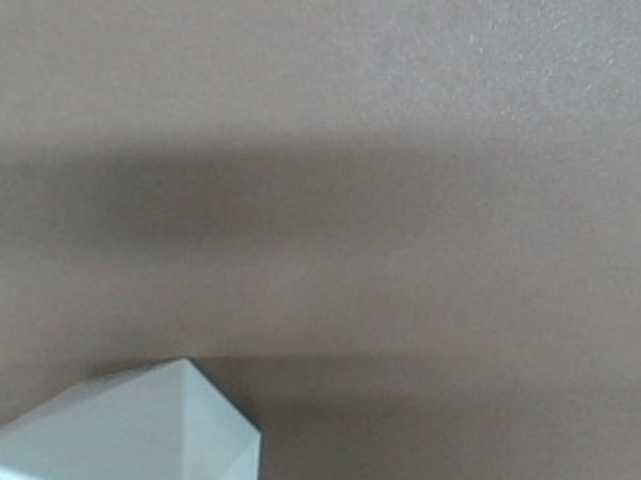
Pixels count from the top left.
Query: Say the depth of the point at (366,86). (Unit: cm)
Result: 24.8 cm
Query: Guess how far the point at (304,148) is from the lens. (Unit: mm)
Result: 253 mm
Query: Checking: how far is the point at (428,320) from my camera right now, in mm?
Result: 258 mm
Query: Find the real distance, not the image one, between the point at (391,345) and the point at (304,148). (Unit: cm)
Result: 6.3 cm
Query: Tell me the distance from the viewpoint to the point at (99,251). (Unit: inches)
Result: 10.4 in
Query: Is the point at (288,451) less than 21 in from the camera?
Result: yep
